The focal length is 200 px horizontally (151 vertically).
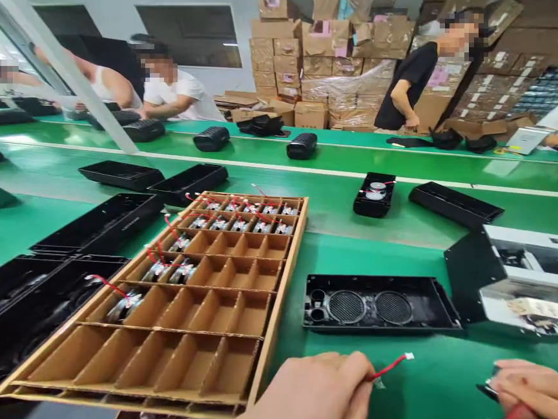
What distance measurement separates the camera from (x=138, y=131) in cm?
122.5

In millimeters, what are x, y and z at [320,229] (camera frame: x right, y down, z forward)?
(112, 69, 521)

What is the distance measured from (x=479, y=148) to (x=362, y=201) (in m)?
1.051

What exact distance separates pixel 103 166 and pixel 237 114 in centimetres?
299.1

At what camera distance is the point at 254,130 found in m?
1.233

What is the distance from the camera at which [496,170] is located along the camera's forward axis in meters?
1.057

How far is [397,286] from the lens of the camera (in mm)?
342

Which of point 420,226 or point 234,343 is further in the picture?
point 420,226

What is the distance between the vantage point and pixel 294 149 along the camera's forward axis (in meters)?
0.890

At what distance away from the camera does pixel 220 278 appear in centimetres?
38.6

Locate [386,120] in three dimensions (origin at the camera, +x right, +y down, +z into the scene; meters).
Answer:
(0.857, -0.945, 1.496)

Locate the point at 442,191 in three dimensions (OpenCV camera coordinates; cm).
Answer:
(51.6, -7.7, 55.4)

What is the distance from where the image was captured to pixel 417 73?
109.5 centimetres

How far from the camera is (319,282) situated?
371 mm

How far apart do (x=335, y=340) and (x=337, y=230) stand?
11.71 inches

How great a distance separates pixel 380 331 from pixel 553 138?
177.1 cm

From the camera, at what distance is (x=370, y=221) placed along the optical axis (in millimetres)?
549

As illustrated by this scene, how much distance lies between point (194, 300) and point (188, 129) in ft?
6.054

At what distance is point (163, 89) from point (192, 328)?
2.108m
